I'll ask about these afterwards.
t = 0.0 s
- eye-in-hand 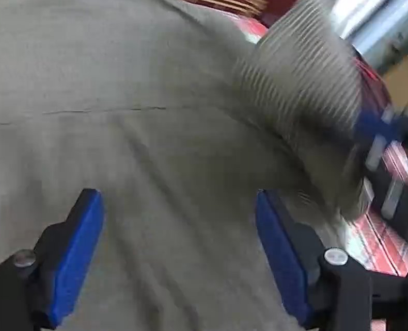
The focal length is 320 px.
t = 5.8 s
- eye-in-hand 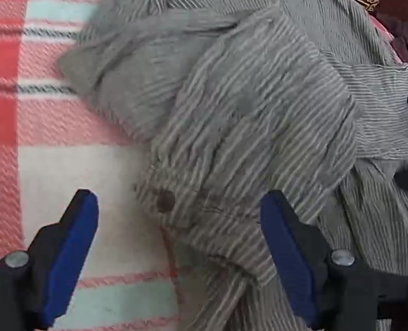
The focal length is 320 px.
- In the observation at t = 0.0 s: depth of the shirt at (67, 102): 17.5 cm
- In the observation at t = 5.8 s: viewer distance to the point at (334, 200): 24.2 cm
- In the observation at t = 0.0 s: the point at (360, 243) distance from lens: 33.9 cm
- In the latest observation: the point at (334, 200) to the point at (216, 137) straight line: 12.0 cm
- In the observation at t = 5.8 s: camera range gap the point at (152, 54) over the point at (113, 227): 4.3 cm
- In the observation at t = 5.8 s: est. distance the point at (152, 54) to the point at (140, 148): 7.0 cm
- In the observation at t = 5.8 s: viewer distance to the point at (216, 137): 19.2 cm
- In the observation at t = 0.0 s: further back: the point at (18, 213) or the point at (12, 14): The point at (12, 14)
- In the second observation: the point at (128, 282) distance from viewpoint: 15.8 cm
